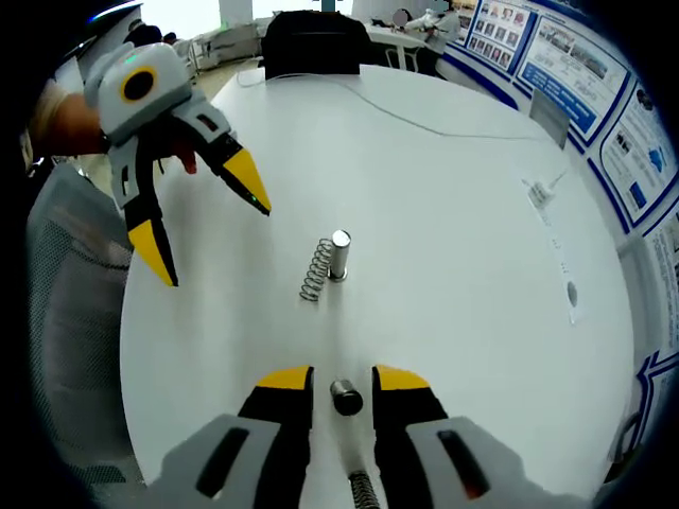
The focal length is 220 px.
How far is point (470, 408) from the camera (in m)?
0.14
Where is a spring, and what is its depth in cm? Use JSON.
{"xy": [316, 273], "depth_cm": 18.1}
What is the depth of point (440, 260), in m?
0.20
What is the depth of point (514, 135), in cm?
37.7
